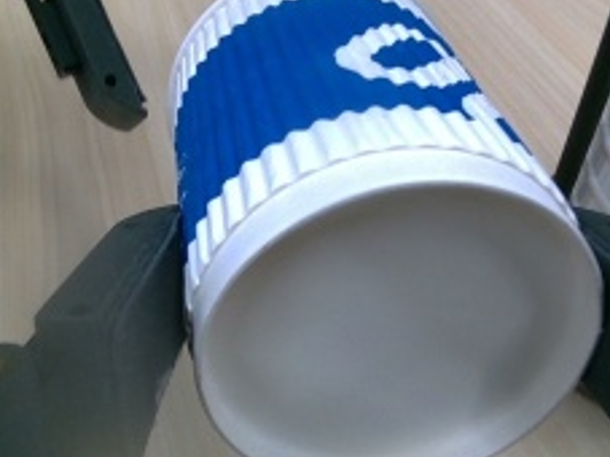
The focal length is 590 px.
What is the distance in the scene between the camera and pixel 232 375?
78mm

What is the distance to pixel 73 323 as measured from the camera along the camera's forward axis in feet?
0.216

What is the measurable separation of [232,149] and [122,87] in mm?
77

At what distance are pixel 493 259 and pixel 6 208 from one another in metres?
0.239

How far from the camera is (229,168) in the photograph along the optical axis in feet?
0.253

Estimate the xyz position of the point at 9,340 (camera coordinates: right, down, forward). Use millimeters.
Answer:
(-108, 41, 216)

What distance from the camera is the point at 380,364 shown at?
0.082 m

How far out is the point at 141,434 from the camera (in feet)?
0.244

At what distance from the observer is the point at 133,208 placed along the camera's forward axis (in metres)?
0.250

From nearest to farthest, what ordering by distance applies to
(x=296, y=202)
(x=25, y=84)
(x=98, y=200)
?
(x=296, y=202) → (x=98, y=200) → (x=25, y=84)

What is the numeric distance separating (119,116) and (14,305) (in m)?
0.114

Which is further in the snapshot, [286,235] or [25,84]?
[25,84]

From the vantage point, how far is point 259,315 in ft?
0.243

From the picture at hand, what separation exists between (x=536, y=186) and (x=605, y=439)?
145 millimetres

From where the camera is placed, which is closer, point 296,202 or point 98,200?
point 296,202

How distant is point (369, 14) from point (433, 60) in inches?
0.58

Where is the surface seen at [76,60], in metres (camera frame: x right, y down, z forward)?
(-0.057, -0.042, 0.146)

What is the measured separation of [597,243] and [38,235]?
22.3 centimetres

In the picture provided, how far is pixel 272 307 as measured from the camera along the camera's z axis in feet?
0.243

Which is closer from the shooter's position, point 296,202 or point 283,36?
point 296,202

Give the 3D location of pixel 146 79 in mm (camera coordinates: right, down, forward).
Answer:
(-84, -79, 308)

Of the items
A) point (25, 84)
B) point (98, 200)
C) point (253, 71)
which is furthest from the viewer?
point (25, 84)

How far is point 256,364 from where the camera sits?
0.078 m
